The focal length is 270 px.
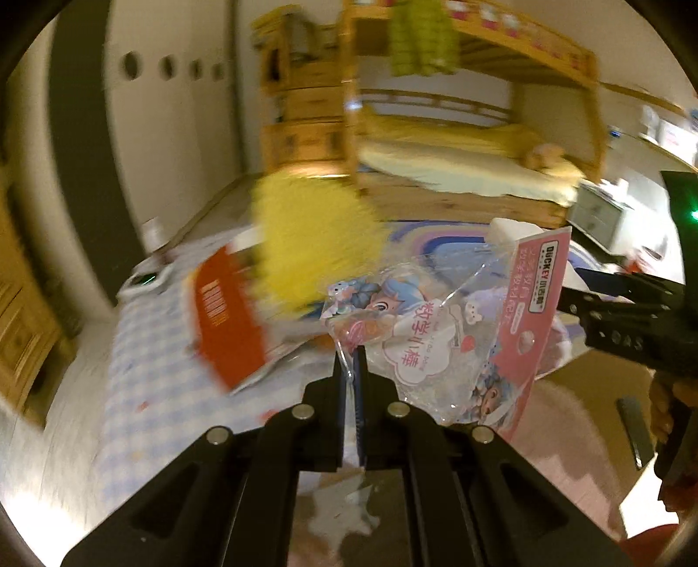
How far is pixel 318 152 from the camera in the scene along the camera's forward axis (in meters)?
1.540

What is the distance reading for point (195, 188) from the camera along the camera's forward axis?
153.3 cm

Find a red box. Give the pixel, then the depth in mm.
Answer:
(226,318), 224 mm

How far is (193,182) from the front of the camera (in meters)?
1.488

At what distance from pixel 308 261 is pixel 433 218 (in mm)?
1397

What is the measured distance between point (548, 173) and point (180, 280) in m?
2.279

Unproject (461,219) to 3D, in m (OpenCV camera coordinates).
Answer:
(0.655, -0.377, 1.449)

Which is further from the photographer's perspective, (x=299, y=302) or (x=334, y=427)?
(x=299, y=302)

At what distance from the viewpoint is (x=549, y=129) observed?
1.689 metres

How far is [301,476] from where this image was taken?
0.154m

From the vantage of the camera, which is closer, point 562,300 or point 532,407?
point 562,300

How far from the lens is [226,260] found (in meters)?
0.251

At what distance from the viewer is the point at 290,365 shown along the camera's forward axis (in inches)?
9.34

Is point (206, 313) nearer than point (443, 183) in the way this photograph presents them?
Yes

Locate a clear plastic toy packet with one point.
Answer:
[436, 331]

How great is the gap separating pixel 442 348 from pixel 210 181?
210.3 cm

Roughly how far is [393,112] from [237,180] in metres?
1.641

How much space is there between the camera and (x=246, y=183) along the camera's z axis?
87.64 inches

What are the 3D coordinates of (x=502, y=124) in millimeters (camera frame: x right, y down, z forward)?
(1685, -1775, 2235)
